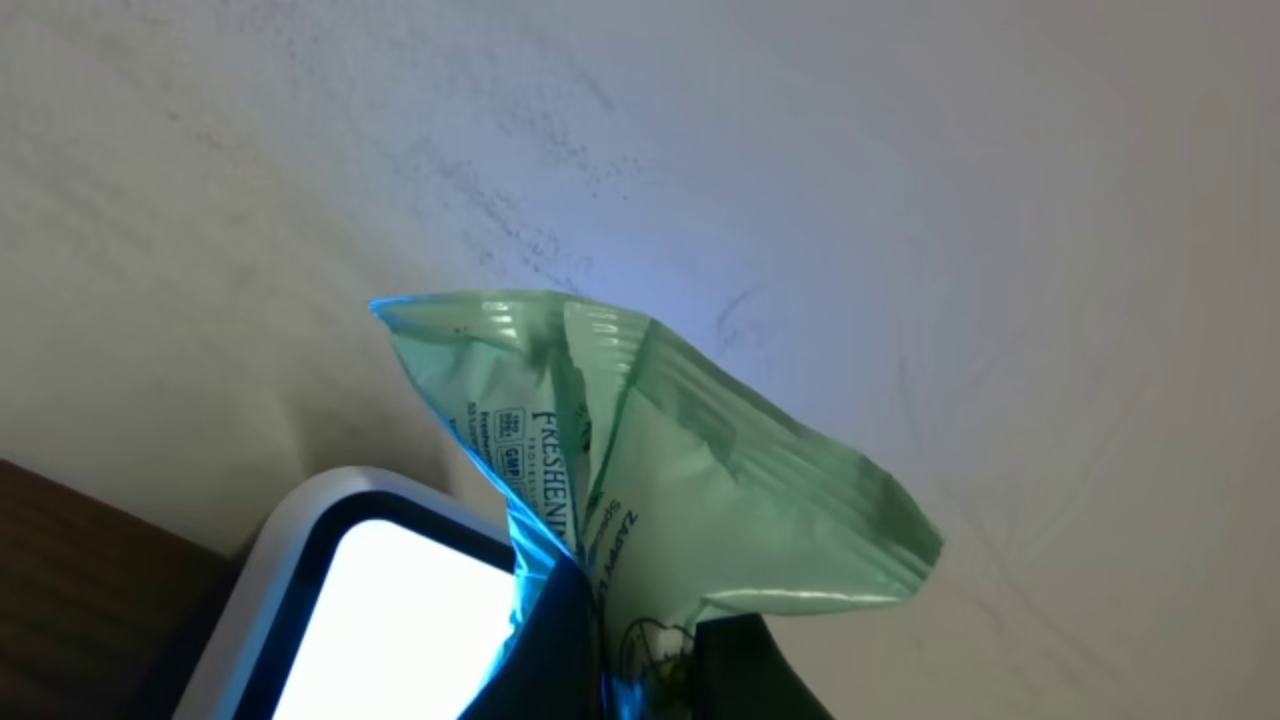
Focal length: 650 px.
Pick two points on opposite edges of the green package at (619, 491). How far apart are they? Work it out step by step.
Actual size ≈ 6.8 cm
Edge pixels: (394, 345), (806, 613)
Apparent size = √((806 − 394)² + (613 − 345)²) = 491 px
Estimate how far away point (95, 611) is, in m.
0.170
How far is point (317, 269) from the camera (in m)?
0.164
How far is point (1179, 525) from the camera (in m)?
0.266
